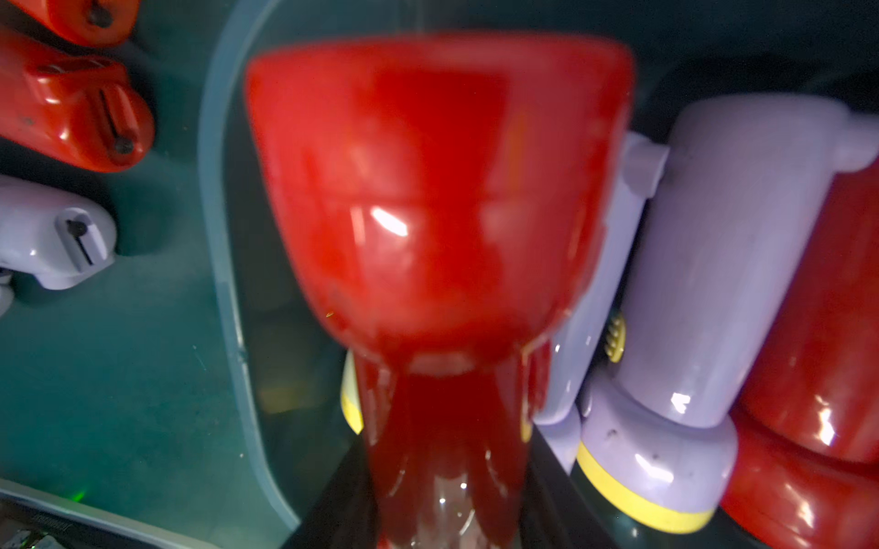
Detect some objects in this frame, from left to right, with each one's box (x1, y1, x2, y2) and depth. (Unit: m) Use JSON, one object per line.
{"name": "white plastic part", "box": [533, 132, 669, 425], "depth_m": 0.083}
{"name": "white plastic part", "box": [615, 94, 879, 428], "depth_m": 0.078}

